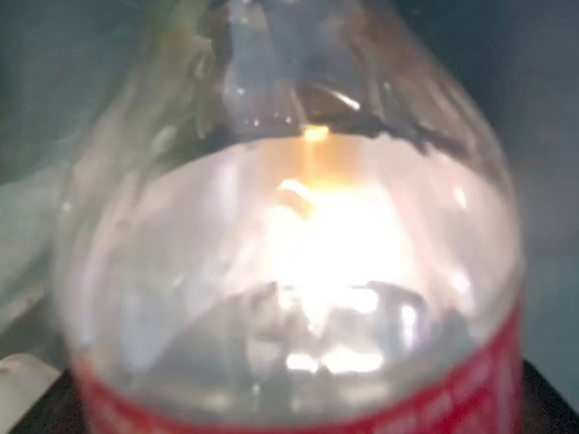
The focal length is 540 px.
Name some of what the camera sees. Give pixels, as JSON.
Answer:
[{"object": "yellow-capped bottle", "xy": [287, 226]}]

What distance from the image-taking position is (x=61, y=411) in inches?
3.62

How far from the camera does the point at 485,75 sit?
0.320ft

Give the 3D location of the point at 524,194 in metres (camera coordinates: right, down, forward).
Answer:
(0.046, -0.005, 0.109)

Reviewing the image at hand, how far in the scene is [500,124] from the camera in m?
0.10

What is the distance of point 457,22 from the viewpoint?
0.09 m

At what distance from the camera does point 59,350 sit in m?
0.14

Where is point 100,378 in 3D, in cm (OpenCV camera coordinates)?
(-2.5, 1.9, 7.6)

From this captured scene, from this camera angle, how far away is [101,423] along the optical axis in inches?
3.11

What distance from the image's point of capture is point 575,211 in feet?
0.36

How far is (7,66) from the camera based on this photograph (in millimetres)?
104
